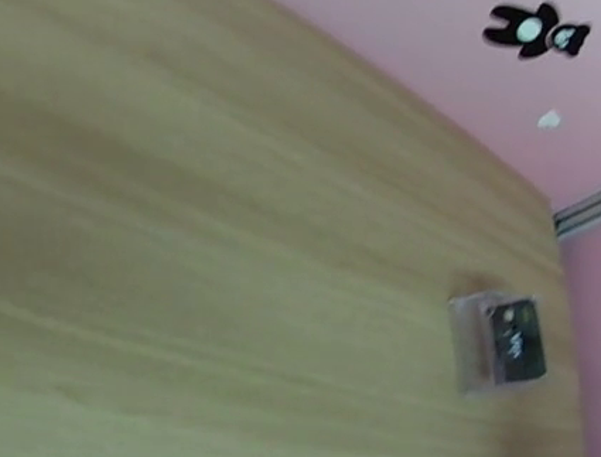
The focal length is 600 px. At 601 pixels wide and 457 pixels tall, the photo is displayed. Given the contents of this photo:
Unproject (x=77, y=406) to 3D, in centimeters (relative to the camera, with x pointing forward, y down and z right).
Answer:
(33.2, 10.8, -13.4)

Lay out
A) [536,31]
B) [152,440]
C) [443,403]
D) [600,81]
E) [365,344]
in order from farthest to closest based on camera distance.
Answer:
[600,81] → [536,31] → [443,403] → [365,344] → [152,440]

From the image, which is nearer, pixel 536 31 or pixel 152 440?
pixel 152 440

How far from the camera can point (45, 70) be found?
1.329ft

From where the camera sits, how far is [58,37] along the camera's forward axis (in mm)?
422

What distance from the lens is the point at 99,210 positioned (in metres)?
0.395

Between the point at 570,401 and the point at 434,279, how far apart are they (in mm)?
349

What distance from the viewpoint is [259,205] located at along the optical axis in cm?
49.9

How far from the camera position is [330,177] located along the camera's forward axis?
1.893 feet

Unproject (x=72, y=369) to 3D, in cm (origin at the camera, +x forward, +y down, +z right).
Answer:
(34.0, 8.7, -13.9)

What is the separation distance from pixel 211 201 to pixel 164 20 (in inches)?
7.13

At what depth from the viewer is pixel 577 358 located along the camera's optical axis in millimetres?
898

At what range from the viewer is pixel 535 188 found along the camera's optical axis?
940 millimetres

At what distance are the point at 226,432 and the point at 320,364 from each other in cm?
10.9

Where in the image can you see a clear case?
[475, 360]

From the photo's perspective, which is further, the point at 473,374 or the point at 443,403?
the point at 473,374

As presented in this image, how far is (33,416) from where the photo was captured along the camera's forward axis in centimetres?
31.1

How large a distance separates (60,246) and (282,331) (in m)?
0.186

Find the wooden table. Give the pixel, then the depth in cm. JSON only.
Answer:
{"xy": [28, 221], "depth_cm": 35.6}
